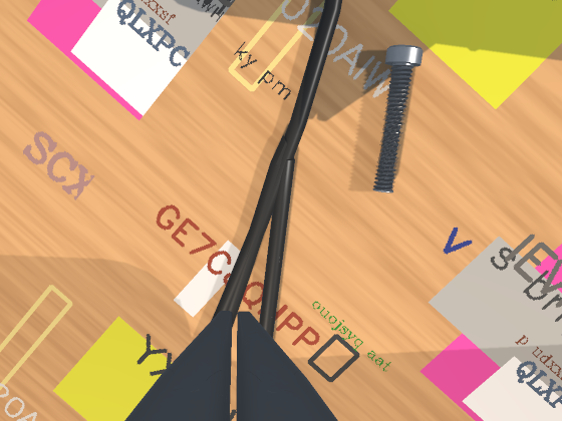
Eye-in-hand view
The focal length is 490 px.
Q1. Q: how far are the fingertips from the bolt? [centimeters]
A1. The fingertips are 7.2 centimeters from the bolt.

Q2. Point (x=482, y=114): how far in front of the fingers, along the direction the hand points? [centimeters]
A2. 4.8 centimeters ahead.

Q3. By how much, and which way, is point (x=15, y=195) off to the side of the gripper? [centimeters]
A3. Should be 7.1 centimeters to the left.

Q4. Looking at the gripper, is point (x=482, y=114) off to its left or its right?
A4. Right, I think.

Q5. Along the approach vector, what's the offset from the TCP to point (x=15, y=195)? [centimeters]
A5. Roughly 5.9 centimeters.

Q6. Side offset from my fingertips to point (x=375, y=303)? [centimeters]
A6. It comes to 4.3 centimeters to the right.

